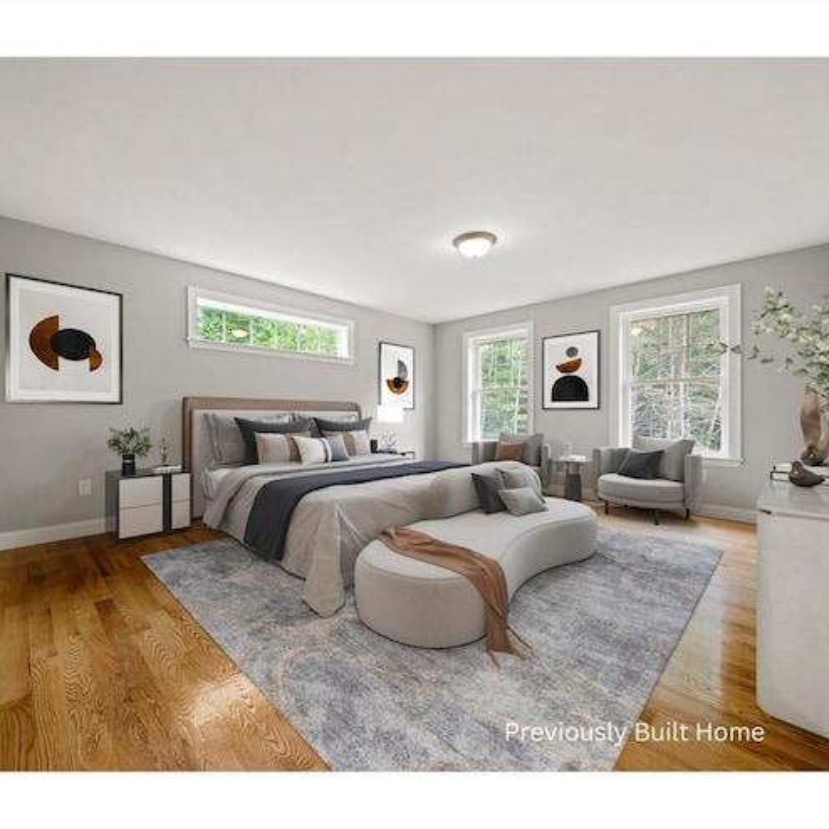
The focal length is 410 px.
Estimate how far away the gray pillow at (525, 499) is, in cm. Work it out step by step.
Edges: (502, 502), (544, 500)
Actual size ~ 27.9 cm
Size in the image = sqrt((544 - 502)**2 + (502 - 500)**2) = 42 px
Depth = focal length * actual size / size in the image = 410 * 27.9 / 42 = 272.4 cm
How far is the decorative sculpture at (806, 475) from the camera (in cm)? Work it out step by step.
Edges: (791, 462), (821, 483)
Actual size ~ 16.5 cm
Size in the image = sqrt((821 - 791)**2 + (483 - 462)**2) = 37 px
Depth = focal length * actual size / size in the image = 410 * 16.5 / 37 = 182.8 cm
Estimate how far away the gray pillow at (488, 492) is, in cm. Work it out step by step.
Edges: (485, 472), (495, 513)
Actual size ~ 28.0 cm
Size in the image = sqrt((495 - 485)**2 + (513 - 472)**2) = 42 px
Depth = focal length * actual size / size in the image = 410 * 28.0 / 42 = 273.3 cm
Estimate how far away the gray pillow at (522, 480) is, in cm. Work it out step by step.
Edges: (496, 470), (541, 484)
Actual size ~ 33.2 cm
Size in the image = sqrt((541 - 496)**2 + (484 - 470)**2) = 47 px
Depth = focal length * actual size / size in the image = 410 * 33.2 / 47 = 289.6 cm
